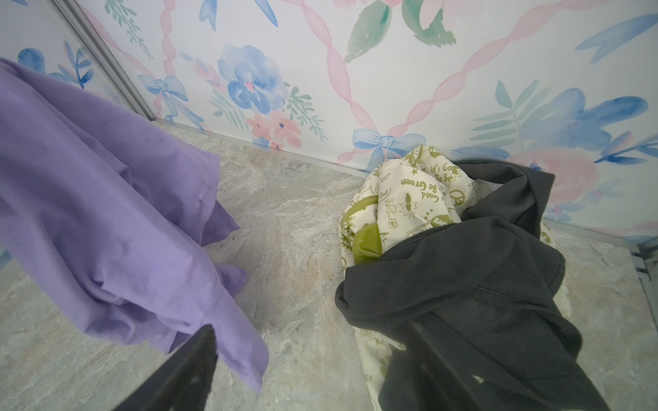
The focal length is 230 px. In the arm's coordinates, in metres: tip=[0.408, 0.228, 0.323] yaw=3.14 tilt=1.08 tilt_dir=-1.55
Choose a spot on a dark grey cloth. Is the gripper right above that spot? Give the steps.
Dark grey cloth: at (458, 291)
Spot straight below the gripper: (319, 365)
Error right in the picture ≈ 0.169 m
Error up in the picture ≈ 0.063 m
Picture right, in the arm's axes = (cos(yaw), sin(yaw)) = (cos(3.14), sin(3.14)) = (-1.000, 0.002)
Picture up, in the arm's axes = (-sin(yaw), cos(yaw)) = (-0.002, -1.000)
Move = error right * picture right + error up * picture up = 0.169 * (-1.000, 0.002) + 0.063 * (-0.002, -1.000) = (-0.169, -0.063) m
Target = tip + move = (0.408, 0.228) + (-0.169, -0.063) = (0.239, 0.165) m
Length of the move = sqrt((-0.169)^2 + (-0.063)^2) = 0.180 m
Lined up (within 0.02 m)? 0.180 >= 0.02, so no
